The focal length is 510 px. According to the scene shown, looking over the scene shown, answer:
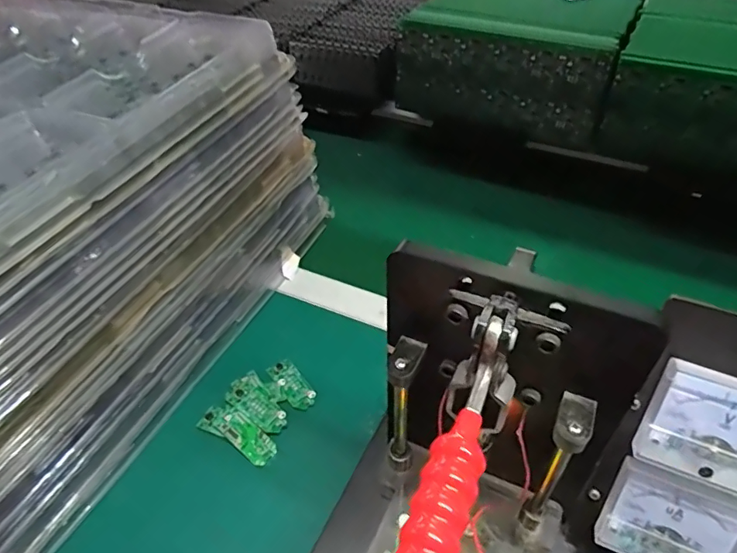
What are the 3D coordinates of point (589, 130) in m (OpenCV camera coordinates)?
(0.312, -0.205, 0.705)

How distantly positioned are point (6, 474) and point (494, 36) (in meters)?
0.72

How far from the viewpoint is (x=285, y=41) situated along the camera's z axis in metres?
0.86

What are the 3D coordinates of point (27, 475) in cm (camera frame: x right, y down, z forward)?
(-23.2, 13.5, 35.3)

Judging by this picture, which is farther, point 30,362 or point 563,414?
point 30,362

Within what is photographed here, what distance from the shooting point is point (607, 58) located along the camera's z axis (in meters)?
0.64

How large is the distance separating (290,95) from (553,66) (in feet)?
1.27

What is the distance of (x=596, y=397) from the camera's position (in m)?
0.24

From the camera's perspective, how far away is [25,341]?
1.078ft

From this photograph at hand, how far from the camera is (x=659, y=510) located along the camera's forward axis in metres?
0.27

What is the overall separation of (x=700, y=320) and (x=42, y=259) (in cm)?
37.3

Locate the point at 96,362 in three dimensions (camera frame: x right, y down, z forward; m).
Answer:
(-0.201, 0.063, 0.382)

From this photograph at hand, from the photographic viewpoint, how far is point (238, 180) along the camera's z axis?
46.7 centimetres

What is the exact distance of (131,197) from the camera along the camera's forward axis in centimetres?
36.6

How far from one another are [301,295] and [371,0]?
730 millimetres

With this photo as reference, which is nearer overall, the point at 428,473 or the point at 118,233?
the point at 428,473

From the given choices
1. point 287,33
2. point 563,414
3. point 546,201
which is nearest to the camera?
point 563,414

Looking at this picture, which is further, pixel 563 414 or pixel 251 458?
pixel 251 458

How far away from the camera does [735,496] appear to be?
0.25 m

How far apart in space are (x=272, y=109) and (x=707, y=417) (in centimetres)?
41.3

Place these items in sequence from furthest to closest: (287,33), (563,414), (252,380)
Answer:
(287,33) > (252,380) > (563,414)

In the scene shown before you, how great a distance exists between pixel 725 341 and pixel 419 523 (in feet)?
0.59

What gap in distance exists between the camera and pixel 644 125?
0.66 m
